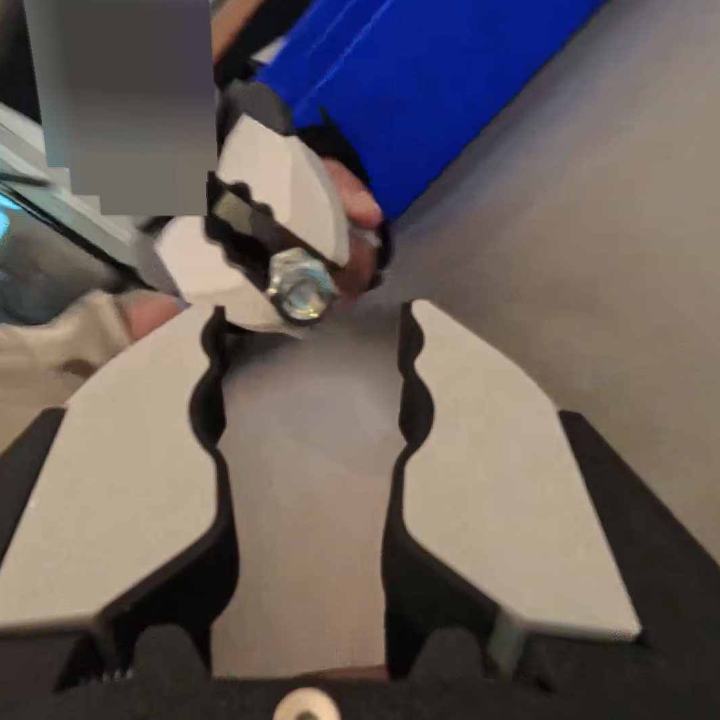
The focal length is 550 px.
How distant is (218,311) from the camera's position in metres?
0.116

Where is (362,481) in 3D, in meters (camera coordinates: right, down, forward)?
(-0.001, 0.059, 0.270)

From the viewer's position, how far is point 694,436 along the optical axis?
0.178m

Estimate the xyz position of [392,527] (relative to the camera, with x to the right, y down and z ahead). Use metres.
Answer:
(0.004, 0.022, 0.075)

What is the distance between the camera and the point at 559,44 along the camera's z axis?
0.345 metres

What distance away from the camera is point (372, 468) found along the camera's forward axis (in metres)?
0.270

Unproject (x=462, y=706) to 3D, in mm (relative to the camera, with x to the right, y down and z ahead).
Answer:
(9, 32, 52)

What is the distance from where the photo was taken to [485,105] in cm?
35.2

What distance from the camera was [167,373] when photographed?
3.81 inches

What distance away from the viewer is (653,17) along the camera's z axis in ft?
0.985

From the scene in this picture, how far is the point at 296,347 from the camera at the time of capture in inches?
15.27

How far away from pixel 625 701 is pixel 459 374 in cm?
5.5

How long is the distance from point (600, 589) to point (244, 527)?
0.278m

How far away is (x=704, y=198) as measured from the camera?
220mm
